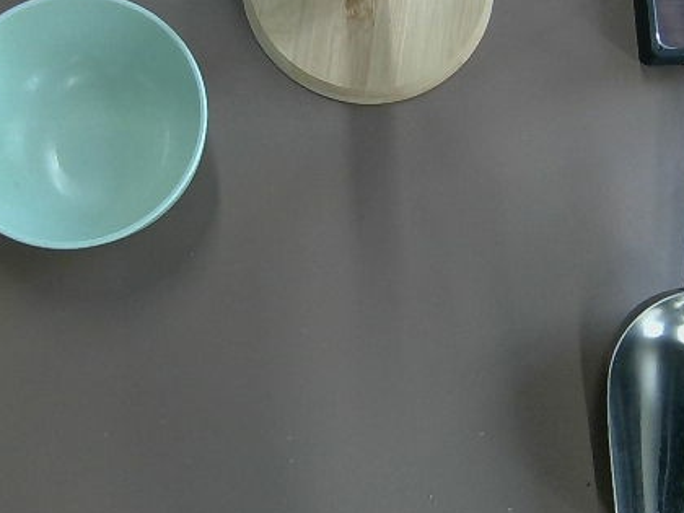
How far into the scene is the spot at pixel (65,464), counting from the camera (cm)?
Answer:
41.8 cm
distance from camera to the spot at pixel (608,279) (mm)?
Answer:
429 mm
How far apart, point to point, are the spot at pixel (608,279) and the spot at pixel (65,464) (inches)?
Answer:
12.5 in
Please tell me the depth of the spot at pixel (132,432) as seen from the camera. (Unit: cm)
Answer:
42.0 cm
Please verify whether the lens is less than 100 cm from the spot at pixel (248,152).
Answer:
yep
